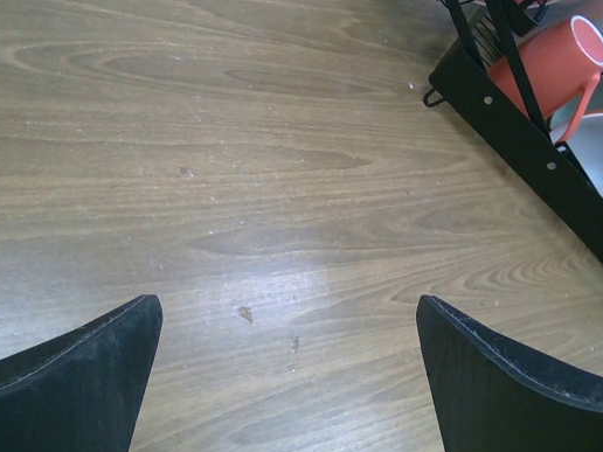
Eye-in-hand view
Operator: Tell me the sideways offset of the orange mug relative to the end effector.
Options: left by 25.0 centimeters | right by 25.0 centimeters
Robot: right by 25.0 centimeters
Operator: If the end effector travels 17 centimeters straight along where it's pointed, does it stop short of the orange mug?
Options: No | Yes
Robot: Yes
